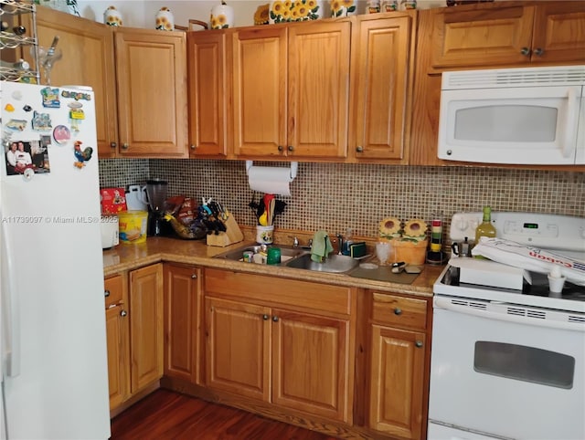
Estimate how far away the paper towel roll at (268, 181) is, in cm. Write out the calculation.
Endpoints: (247, 173), (294, 179)
Physical size ≈ 27.9 cm
Size in the image = √((294 - 247)² + (179 - 173)²) = 47 px
Focal length ≈ 510 px
Depth = focal length × physical size / size in the image = 510 × 27.9 / 47 = 302.7 cm
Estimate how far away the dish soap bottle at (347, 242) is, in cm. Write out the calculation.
Endpoints: (348, 227), (345, 255)
Physical size ≈ 15.7 cm
Size in the image = √((348 - 345)² + (255 - 227)²) = 28 px
Depth = focal length × physical size / size in the image = 510 × 15.7 / 28 = 286.0 cm
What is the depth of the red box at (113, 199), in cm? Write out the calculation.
Endpoints: (113, 187), (113, 215)
Physical size ≈ 16.8 cm
Size in the image = 215 - 187 = 28 px
Depth = focal length × physical size / size in the image = 510 × 16.8 / 28 = 306.0 cm
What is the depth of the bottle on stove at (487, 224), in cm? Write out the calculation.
Endpoints: (485, 206), (492, 237)
Physical size ≈ 15.8 cm
Size in the image = √((492 - 485)² + (237 - 206)²) = 32 px
Depth = focal length × physical size / size in the image = 510 × 15.8 / 32 = 251.8 cm
